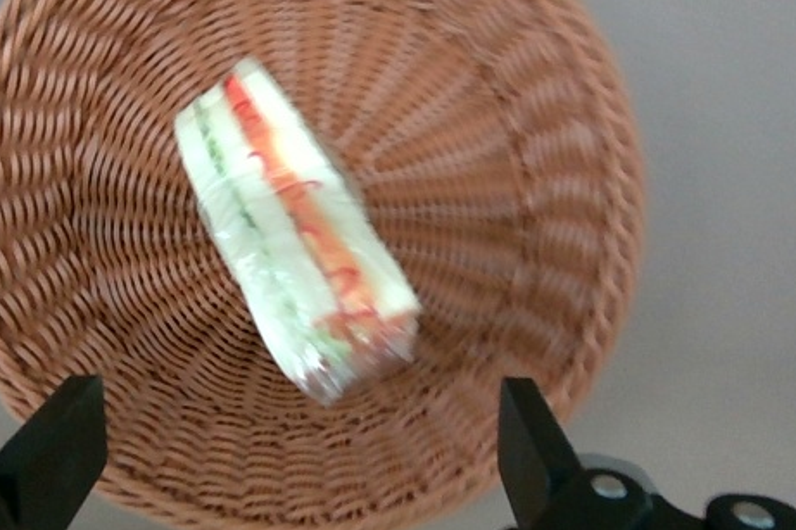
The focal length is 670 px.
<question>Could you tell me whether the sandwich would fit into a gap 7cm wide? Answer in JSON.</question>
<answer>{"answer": true}</answer>
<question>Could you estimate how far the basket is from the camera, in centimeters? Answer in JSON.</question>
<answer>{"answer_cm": 31.5}</answer>
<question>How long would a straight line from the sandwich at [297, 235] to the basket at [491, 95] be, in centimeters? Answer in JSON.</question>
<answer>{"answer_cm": 13.3}</answer>
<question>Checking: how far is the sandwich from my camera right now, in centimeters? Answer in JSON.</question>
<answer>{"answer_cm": 22.9}</answer>
